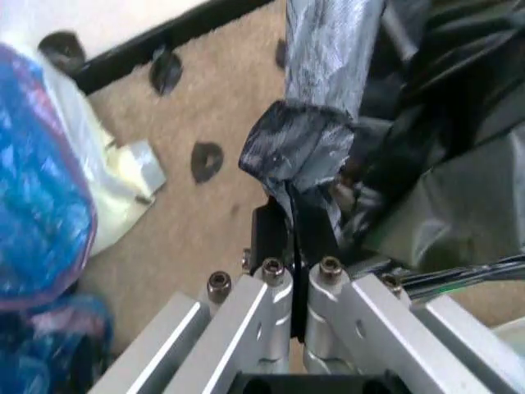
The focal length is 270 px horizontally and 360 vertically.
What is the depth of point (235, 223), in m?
0.460
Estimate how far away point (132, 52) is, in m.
0.525
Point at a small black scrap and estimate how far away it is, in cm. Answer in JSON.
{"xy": [207, 155], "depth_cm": 49.3}
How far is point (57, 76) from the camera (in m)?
0.416
